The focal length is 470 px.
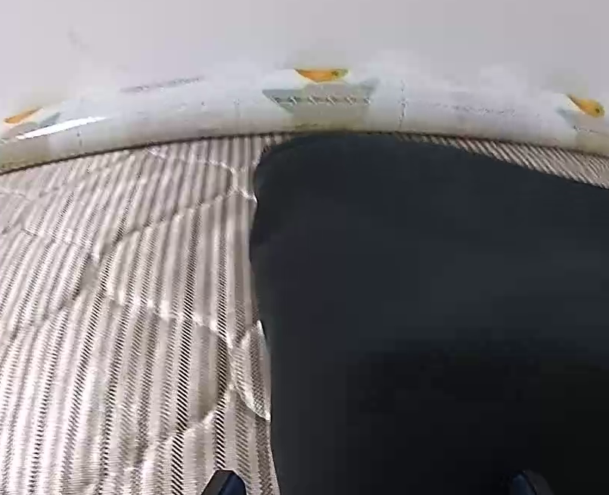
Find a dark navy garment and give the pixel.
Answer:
[497,362]

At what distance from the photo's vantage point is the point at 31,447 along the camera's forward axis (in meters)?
0.16

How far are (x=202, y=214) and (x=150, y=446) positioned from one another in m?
0.16

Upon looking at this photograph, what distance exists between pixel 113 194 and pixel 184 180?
0.170 ft

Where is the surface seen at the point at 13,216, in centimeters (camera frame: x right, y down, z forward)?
(-21.3, -3.4, 29.7)

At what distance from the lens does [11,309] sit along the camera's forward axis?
22.4 centimetres

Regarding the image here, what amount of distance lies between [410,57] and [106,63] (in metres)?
0.26

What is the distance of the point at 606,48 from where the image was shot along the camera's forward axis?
0.35 metres

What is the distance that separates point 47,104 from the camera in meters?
0.37

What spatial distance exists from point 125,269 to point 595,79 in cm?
43.1

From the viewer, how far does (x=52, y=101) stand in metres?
0.37

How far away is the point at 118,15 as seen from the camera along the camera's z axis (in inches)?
13.37

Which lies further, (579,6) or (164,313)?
(579,6)

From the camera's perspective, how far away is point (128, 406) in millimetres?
177

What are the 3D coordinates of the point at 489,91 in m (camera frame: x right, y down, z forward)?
(0.158, -0.148, 0.385)

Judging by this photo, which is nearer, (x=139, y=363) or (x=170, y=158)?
(x=139, y=363)

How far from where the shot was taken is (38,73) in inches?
13.98

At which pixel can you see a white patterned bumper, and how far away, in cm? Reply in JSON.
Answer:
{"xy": [353, 105], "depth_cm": 37.8}

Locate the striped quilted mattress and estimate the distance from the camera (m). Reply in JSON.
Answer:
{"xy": [66, 347], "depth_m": 0.202}
